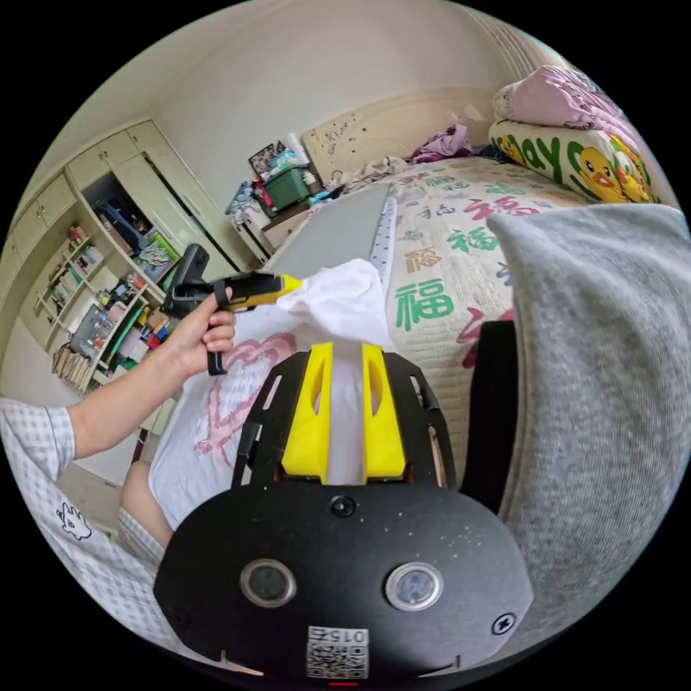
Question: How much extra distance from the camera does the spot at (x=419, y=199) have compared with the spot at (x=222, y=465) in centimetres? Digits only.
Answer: 32.3

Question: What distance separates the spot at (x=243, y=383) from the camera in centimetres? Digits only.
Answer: 36.2

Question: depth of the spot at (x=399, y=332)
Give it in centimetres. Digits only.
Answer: 29.1

